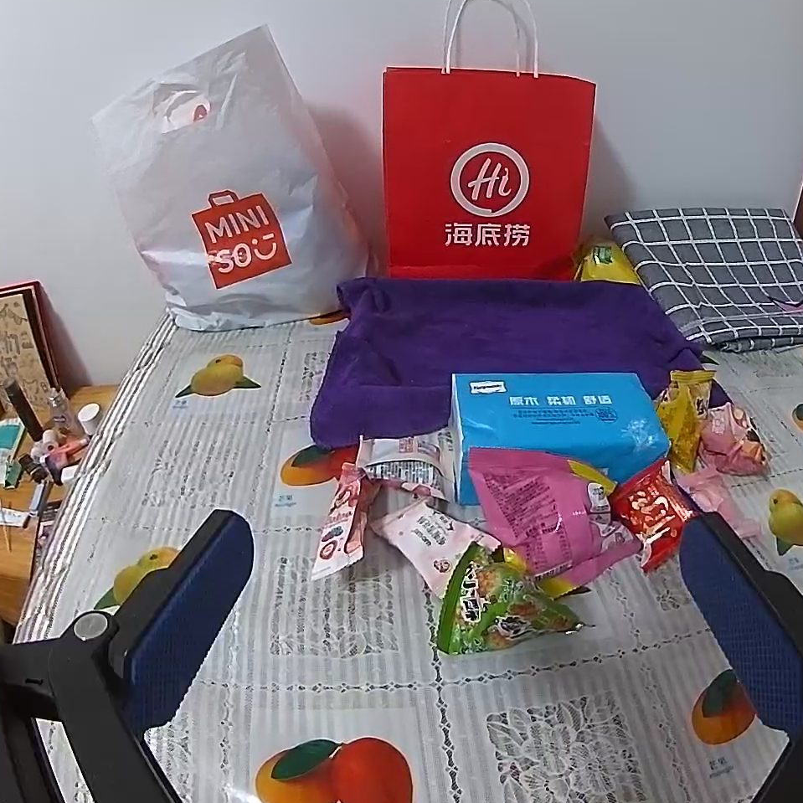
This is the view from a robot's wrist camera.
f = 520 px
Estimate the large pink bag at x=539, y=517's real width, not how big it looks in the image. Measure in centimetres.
approximately 6.8 centimetres
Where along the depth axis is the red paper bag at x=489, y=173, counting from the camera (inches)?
approximately 20.6 inches
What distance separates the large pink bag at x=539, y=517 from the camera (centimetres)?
approximately 30.9 centimetres
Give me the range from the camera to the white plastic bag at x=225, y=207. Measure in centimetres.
approximately 46.1 centimetres
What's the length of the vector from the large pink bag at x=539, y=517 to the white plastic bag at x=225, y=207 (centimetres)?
approximately 41.3 centimetres
